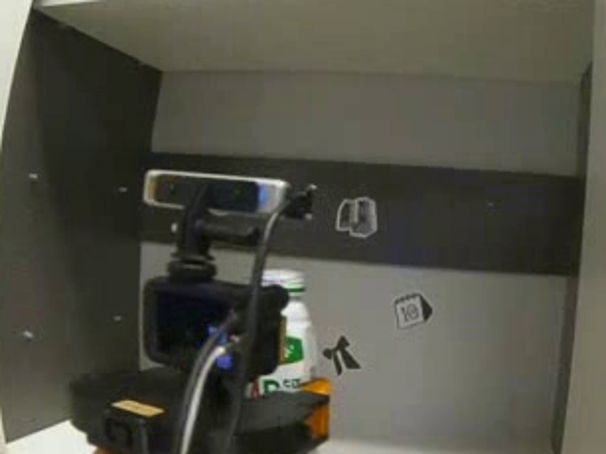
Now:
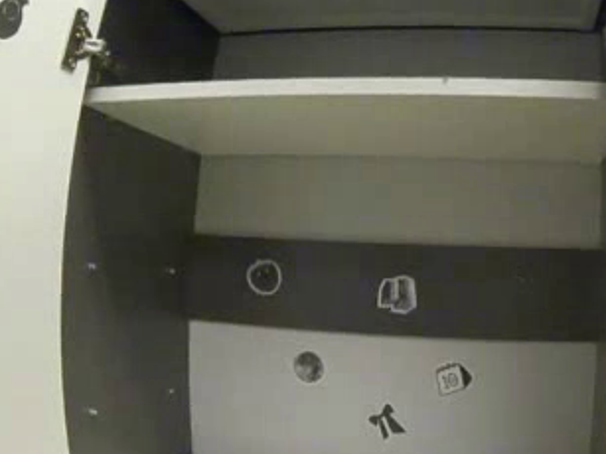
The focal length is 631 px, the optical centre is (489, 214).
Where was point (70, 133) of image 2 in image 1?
[15, 35]
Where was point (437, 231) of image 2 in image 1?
[401, 154]
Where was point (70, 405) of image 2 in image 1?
[0, 325]
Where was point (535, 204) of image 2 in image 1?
[506, 125]
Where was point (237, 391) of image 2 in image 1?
hidden
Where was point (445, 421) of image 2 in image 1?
[401, 357]
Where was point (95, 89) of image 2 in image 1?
out of view
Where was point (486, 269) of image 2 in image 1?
[452, 195]
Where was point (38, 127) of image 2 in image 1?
out of view
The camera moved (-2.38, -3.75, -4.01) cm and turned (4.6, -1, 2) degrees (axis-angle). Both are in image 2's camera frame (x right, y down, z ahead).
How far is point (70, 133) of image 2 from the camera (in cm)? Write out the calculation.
Match in image 1: (15, 35)
Lens distortion: too large to triangulate
Estimated depth ≈ 42.3 cm
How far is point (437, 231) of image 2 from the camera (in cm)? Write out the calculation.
Match in image 1: (401, 154)
Lens distortion: too large to triangulate
Estimated depth ≈ 69.8 cm
